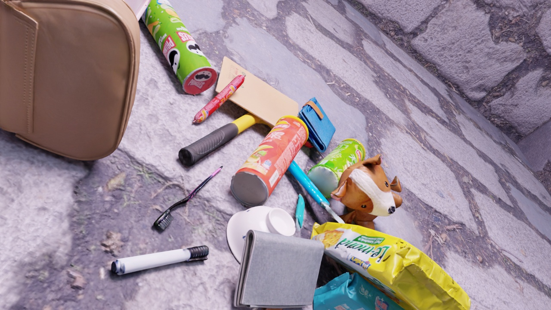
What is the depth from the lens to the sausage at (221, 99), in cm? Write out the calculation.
Edges: (193, 123), (245, 75)
True span across the line of sight ≈ 13.3 cm
Span in pixels = √((245 − 193)² + (123 − 75)²) = 71 px
Focal length ≈ 390 px
Depth = focal length × true span ÷ span in pixels = 390 × 13.3 ÷ 71 = 73.1 cm
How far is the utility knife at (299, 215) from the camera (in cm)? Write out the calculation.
Edges: (301, 195), (297, 229)
True span across the line of sight ≈ 6.0 cm
Span in pixels = √((301 − 297)² + (229 − 195)²) = 34 px
Depth = focal length × true span ÷ span in pixels = 390 × 6.0 ÷ 34 = 68.8 cm
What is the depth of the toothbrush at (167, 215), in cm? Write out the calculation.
Edges: (221, 166), (159, 231)
True span across the line of sight ≈ 13.5 cm
Span in pixels = √((221 − 159)² + (231 − 166)²) = 90 px
Depth = focal length × true span ÷ span in pixels = 390 × 13.5 ÷ 90 = 58.5 cm
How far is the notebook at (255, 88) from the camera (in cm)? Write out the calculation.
Edges: (221, 66), (297, 115)
True span across the line of sight ≈ 19.6 cm
Span in pixels = √((297 − 221)² + (115 − 66)²) = 90 px
Depth = focal length × true span ÷ span in pixels = 390 × 19.6 ÷ 90 = 84.9 cm
